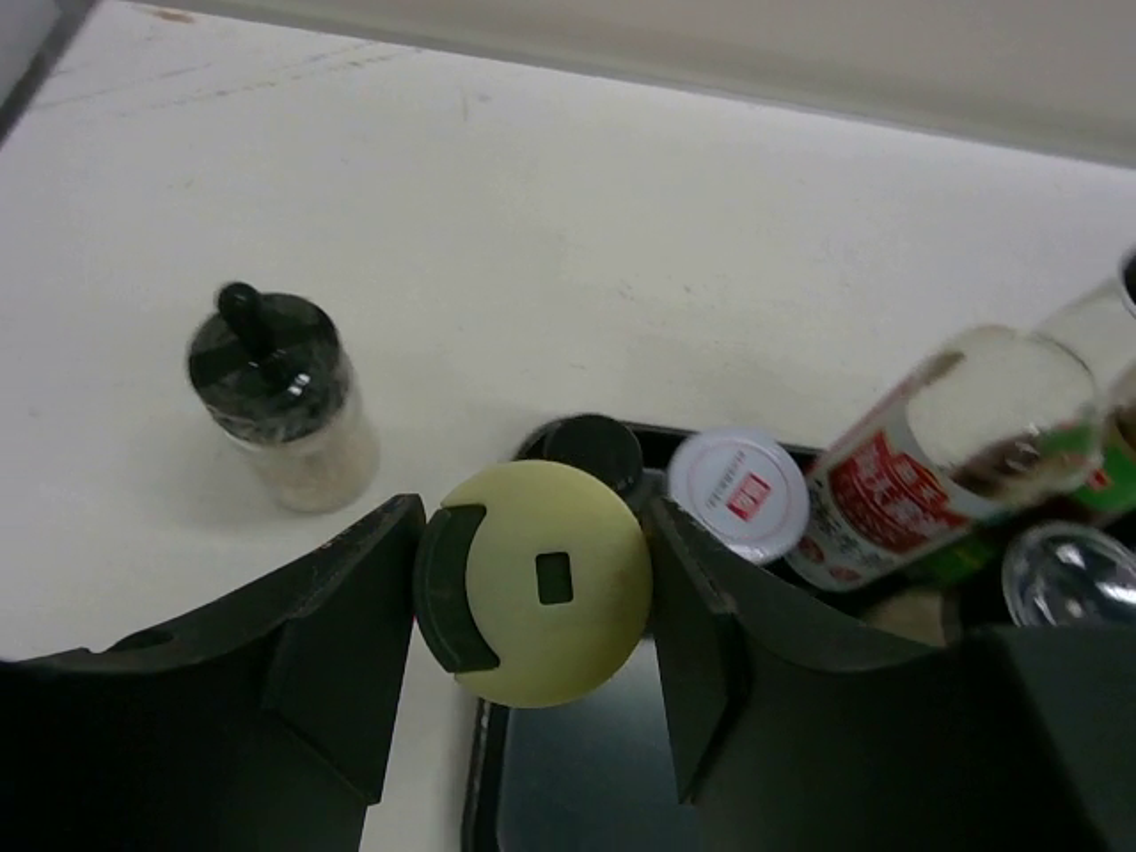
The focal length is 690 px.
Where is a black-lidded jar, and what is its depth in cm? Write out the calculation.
Location: (270, 364)
Opposite edges: (232, 437), (344, 349)
Size in pixels = sqrt((344 - 232)^2 + (437 - 349)^2) = 142 px
Physical size ≈ 5.8 cm
Depth = focal length * physical size / size in pixels = 690 * 5.8 / 142 = 28.2 cm
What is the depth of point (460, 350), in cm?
42.0
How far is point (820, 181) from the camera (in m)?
0.520
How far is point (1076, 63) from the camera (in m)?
0.535
